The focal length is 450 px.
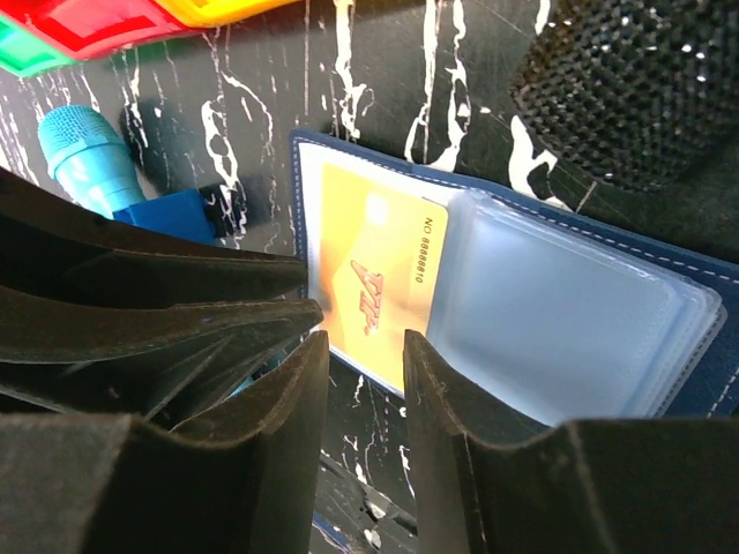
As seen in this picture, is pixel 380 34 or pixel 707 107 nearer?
pixel 707 107

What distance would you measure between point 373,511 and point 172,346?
7.03 inches

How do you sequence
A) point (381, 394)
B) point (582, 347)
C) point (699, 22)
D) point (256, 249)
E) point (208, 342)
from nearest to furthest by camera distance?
point (699, 22) < point (582, 347) < point (208, 342) < point (381, 394) < point (256, 249)

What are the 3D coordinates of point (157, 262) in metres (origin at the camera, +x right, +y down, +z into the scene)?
(-0.078, -0.007, 0.166)

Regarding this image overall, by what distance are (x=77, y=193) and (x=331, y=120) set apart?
0.662 feet

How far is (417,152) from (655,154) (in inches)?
3.23

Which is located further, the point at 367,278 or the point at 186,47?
the point at 186,47

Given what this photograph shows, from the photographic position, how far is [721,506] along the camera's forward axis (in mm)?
30

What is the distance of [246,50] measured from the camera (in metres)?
0.188

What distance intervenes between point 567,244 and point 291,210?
0.420 ft

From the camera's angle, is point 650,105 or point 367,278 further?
point 367,278

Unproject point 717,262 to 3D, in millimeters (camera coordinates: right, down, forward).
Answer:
(77, -4, 100)

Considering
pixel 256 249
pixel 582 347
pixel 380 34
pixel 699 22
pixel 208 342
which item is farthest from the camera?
pixel 256 249

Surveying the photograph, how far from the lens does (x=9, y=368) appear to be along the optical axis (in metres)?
0.120

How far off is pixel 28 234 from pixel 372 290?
115 mm

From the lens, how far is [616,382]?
0.390 feet

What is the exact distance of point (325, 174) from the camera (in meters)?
0.166

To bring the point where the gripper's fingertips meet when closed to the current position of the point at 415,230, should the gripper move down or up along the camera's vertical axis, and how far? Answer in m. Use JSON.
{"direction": "up", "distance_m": 0.037}

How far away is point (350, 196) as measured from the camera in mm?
162

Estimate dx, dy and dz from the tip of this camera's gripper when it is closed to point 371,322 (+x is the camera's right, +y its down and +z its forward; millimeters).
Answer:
(2, -3, 36)

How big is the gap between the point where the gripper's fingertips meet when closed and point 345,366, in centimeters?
8.1

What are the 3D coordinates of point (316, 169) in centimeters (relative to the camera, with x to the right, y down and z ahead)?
(-2.0, -4.2, 16.8)

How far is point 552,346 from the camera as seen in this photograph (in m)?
0.128

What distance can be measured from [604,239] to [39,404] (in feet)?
0.524

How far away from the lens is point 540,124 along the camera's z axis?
0.271ft

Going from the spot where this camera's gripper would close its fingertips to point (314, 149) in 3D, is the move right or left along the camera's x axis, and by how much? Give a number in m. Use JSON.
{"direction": "left", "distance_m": 0.019}

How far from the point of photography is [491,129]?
0.129 meters
